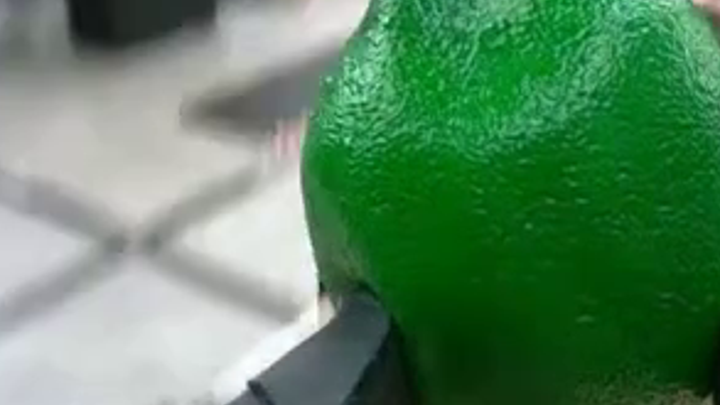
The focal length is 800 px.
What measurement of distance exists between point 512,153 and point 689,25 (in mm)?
30

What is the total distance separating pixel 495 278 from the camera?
0.089m

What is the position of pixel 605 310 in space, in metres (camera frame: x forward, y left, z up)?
(0.088, -0.028, -0.012)

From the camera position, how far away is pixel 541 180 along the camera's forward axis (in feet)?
0.285

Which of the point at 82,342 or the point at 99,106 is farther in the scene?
the point at 99,106

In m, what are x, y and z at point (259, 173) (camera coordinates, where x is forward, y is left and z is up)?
(2.808, 0.327, 0.101)

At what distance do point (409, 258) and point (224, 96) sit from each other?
3.333 m

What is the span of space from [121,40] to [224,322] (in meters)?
1.933

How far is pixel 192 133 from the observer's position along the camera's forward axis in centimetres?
306.2

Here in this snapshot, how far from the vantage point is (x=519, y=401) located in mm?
93

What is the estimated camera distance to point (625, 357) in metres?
0.089

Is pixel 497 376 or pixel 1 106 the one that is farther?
pixel 1 106

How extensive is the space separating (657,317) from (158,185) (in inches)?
107.31

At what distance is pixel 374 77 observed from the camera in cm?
10.0

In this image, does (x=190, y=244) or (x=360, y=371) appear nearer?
(x=360, y=371)

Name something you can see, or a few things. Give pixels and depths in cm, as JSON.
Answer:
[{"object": "green round fruit", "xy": [541, 197], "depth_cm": 8.7}]

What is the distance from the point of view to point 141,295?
7.236 ft

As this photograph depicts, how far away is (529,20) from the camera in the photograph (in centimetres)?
9.2
